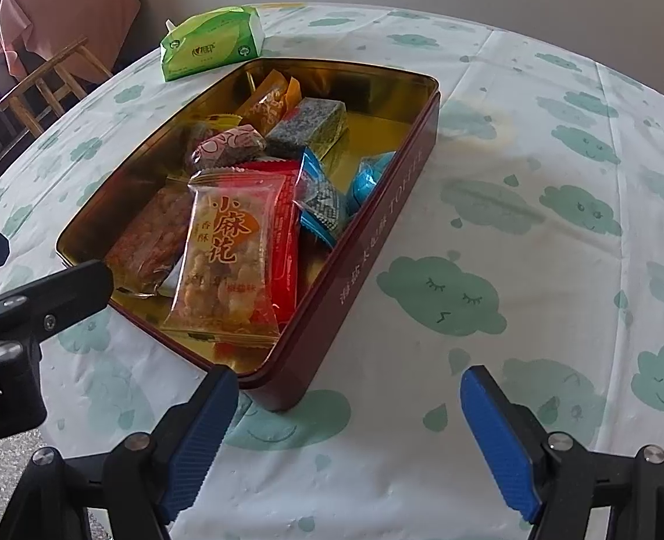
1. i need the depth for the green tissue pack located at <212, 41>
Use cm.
It's about 36.8 cm away.
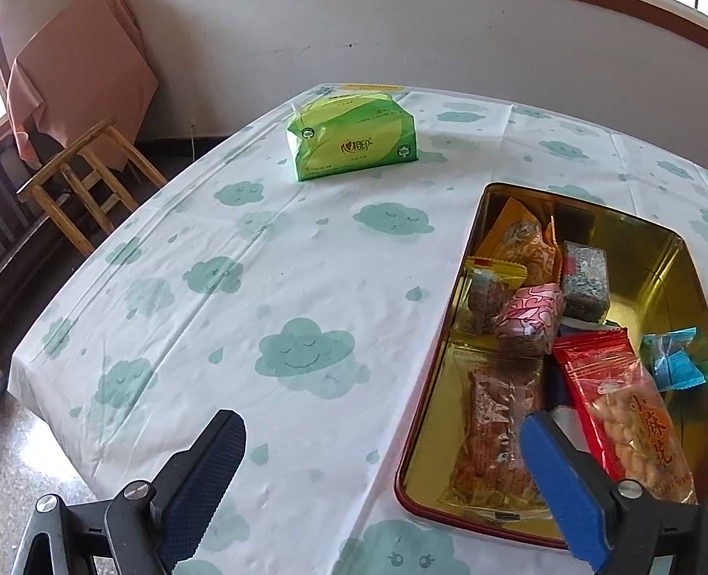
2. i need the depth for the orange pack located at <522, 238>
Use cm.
It's about 24.1 cm away.
